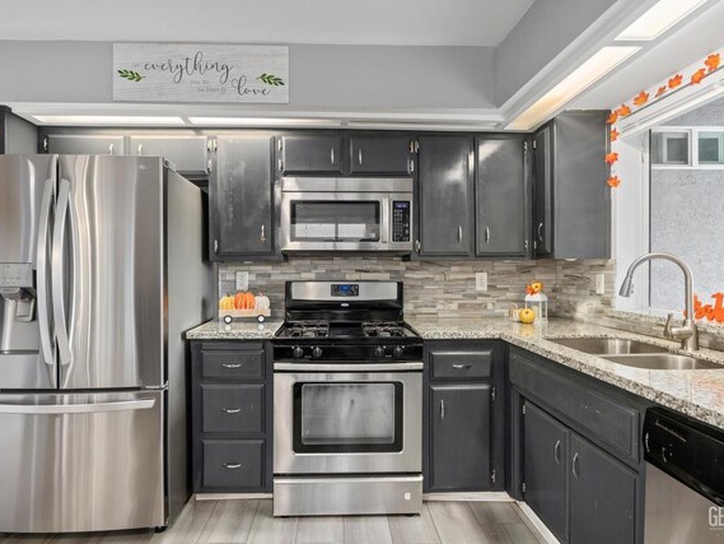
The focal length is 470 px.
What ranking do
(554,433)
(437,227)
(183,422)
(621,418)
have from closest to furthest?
(621,418) < (554,433) < (183,422) < (437,227)

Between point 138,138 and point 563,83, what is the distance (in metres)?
2.39

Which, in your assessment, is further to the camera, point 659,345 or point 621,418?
point 659,345

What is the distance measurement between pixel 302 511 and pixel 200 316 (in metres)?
1.24

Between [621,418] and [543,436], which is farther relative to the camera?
[543,436]

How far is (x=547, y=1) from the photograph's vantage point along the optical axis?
2.22 metres

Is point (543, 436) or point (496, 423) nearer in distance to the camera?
point (543, 436)

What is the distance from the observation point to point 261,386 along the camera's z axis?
2.53 metres

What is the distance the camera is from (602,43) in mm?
1853

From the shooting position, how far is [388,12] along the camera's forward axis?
8.00 ft

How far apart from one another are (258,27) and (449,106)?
116 cm

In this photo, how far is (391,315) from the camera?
3.13 m

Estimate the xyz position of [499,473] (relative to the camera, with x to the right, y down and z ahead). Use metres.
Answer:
(0.74, 1.09, 2.58)

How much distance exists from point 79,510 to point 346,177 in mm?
2204

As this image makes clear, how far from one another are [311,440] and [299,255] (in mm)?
1174

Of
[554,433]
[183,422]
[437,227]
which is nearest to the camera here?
[554,433]

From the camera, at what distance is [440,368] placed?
8.41 feet

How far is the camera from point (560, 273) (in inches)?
129

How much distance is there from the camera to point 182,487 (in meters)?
2.46

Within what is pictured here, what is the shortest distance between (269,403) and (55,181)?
1.49 meters

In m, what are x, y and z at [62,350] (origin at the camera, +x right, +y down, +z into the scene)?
(-1.37, 0.36, 2.13)

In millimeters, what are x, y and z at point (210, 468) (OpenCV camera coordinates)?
(-816, 1055, 2534)

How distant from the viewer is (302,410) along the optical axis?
8.15 ft
